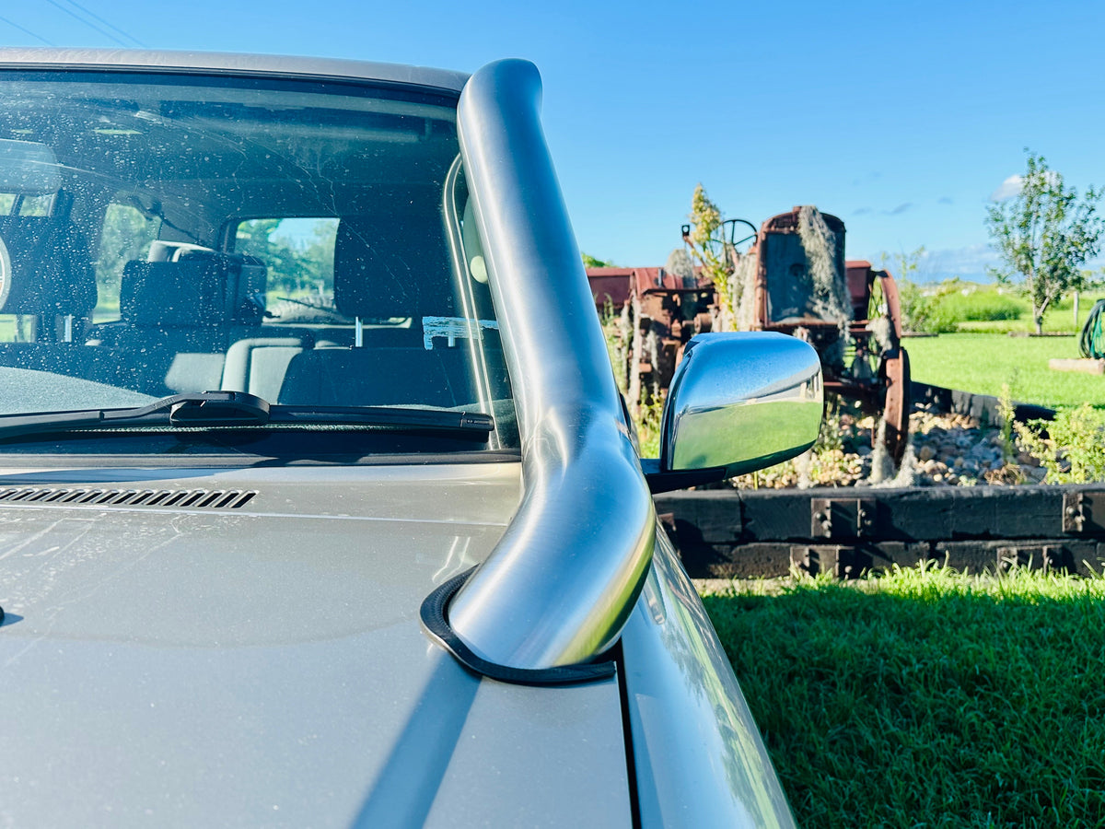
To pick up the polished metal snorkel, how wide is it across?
0.11 m.
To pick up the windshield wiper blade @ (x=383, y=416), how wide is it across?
0.03 m.
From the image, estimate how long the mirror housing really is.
0.27 m.
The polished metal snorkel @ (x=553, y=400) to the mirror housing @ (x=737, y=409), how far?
0.28 m.
